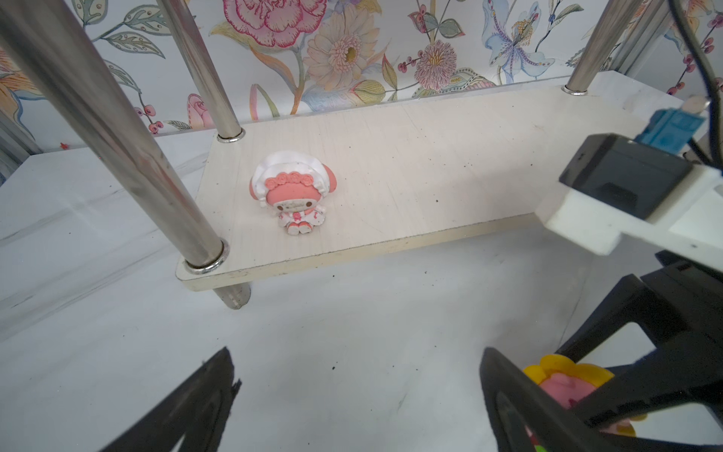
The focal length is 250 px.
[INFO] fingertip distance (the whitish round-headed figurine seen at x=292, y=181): 110 millimeters
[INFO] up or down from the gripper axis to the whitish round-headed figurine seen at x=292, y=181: up
